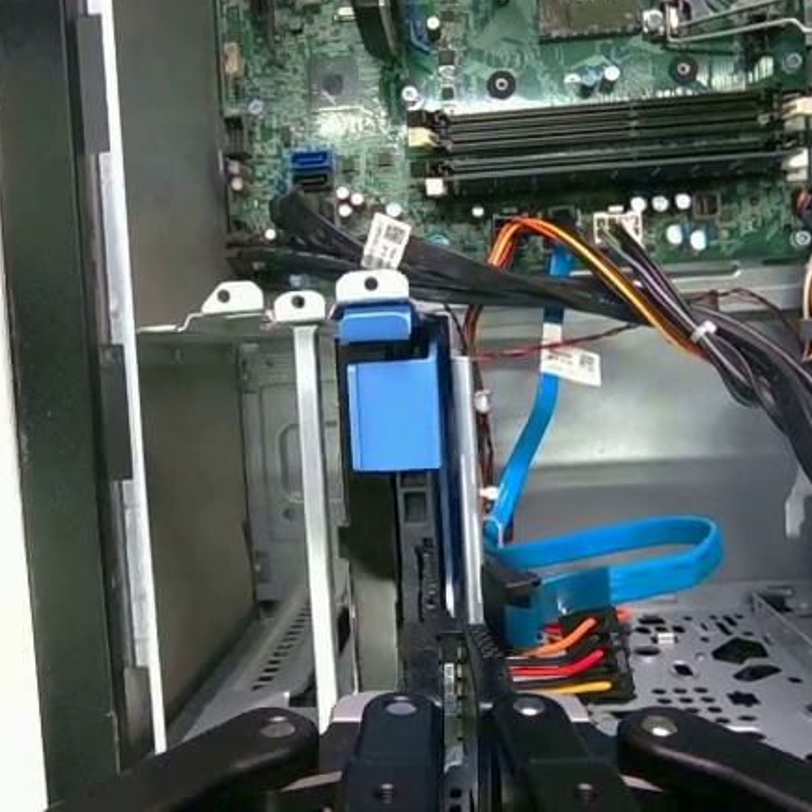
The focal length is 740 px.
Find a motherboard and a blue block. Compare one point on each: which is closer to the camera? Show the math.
Motherboard: at (452, 75), depth ≈ 31.5 cm
Blue block: at (394, 396), depth ≈ 17.8 cm
Compare the depths: 17.8 < 31.5
Answer: blue block
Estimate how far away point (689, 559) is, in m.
0.189
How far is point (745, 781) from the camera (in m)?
0.093
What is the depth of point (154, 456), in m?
0.231
